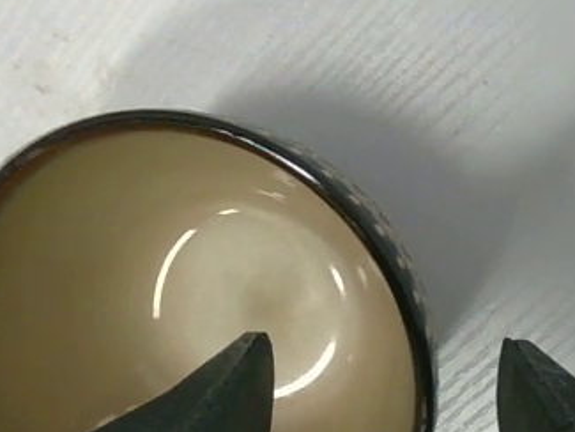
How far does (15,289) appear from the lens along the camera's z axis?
0.610ft

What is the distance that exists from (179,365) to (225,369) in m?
0.10

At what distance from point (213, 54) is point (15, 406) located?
0.10 m

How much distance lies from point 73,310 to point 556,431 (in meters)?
0.14

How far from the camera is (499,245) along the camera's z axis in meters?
0.19

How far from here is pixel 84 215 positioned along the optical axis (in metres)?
0.18

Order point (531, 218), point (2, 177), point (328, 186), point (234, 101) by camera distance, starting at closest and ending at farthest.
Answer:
point (328, 186) < point (2, 177) < point (531, 218) < point (234, 101)

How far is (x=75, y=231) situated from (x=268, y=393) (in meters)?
0.07

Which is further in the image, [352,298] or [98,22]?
[98,22]

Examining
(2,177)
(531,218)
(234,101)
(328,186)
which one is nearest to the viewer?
(328,186)

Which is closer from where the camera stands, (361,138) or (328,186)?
(328,186)

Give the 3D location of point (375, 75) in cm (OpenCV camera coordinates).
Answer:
(2.3, -3.6, 19.7)

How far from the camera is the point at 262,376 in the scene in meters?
0.14

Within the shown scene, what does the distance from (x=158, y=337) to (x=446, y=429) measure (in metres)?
0.08

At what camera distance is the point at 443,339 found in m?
0.20

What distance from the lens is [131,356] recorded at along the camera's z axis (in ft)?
0.69

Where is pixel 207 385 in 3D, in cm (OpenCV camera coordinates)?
(-1.1, 2.5, 11.5)

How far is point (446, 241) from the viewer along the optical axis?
19.9 cm

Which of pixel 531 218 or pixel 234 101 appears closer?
pixel 531 218

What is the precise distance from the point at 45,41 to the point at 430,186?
0.12m

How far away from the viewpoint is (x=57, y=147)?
167 mm

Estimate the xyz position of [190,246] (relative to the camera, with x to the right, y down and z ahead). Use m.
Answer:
(-0.025, 0.008, 0.208)

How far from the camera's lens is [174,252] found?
0.21 meters
